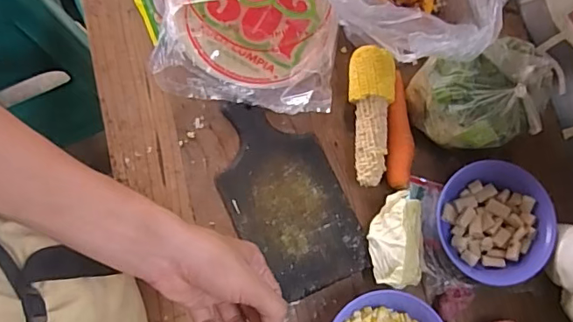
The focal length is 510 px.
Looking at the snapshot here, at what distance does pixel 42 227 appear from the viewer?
37.1 centimetres

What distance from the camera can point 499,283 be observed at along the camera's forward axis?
24.10 inches

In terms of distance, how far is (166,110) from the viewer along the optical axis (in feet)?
2.145

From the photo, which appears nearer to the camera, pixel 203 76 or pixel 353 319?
pixel 353 319

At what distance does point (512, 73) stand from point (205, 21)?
1.270 ft

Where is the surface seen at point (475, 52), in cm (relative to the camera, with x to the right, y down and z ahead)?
(20.8, -12.0, 55.7)

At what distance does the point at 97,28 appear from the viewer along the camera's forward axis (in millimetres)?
681

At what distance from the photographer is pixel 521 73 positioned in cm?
59.6

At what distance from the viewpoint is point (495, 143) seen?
617 mm

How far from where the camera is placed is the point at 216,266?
1.239 feet

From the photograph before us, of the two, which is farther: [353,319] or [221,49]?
[221,49]

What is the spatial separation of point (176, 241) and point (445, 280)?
15.05 inches

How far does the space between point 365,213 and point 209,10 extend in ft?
1.112

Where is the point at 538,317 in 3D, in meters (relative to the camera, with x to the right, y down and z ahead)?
(0.324, 0.201, 0.652)

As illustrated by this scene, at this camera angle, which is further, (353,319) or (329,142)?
(329,142)

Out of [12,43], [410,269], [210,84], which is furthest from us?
[12,43]

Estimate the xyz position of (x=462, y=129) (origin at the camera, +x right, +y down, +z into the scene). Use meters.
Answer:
(0.213, -0.038, 0.615)

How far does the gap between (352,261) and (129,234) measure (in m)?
0.337

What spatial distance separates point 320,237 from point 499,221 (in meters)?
0.236

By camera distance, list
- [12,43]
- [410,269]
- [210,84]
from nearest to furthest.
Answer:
[410,269]
[210,84]
[12,43]

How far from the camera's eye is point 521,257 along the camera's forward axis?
0.643m

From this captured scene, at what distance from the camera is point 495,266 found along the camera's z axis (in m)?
0.648

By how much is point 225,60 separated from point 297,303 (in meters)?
0.327
